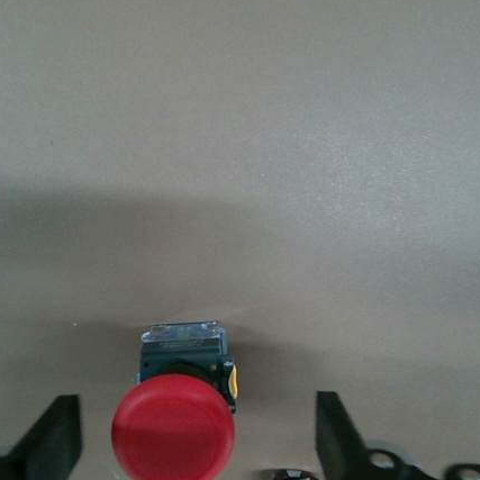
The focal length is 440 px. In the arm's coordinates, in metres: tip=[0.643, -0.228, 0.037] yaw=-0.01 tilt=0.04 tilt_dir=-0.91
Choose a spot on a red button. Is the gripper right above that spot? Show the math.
Red button: pixel (172, 427)
Where the gripper would land: (199, 406)
Offset right in the picture ≈ -0.007 m
Offset up in the picture ≈ 0.010 m (measured in the arm's xy plane; from this camera angle, the point appears below the landing spot)
Picture right, in the arm's axes = (cos(yaw), sin(yaw)) = (cos(-0.01), sin(-0.01)) = (1.000, -0.010)
Picture up, in the arm's axes = (-sin(yaw), cos(yaw)) = (0.010, 1.000)
Move = offset right × picture right + offset up × picture up = -0.007 × (1.000, -0.010) + 0.010 × (0.010, 1.000) = (-0.007, 0.010) m
New position = tip + move = (0.643, -0.228) + (-0.007, 0.010) = (0.636, -0.218) m
Distance to move = √((-0.007)² + 0.010²) = 0.012 m
Lined up (within 0.02 m)? 0.012 < 0.02, so yes
